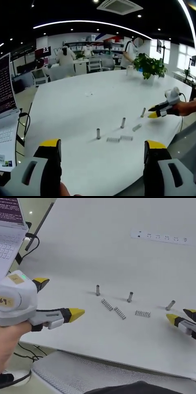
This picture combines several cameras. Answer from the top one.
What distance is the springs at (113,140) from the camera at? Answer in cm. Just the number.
31.1

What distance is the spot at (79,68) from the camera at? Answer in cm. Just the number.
286.8

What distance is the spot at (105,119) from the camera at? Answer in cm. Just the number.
41.8

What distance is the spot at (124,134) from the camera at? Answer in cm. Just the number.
33.3

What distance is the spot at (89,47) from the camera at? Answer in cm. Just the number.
405.9

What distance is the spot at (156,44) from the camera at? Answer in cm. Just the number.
138.9

